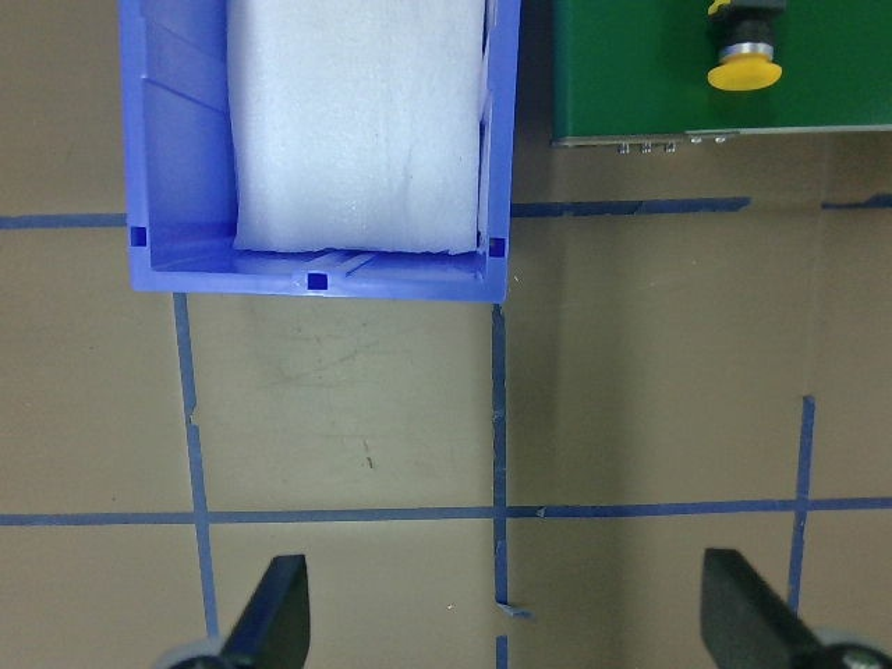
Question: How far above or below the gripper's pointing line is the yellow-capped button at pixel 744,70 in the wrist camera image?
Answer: Up: 18.5 cm

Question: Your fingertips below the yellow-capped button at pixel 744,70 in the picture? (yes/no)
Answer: Yes

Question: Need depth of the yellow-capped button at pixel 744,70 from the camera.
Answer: Approx. 36.8 cm

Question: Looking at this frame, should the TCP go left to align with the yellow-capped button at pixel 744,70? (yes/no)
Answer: No

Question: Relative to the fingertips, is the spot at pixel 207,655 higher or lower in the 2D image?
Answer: Lower

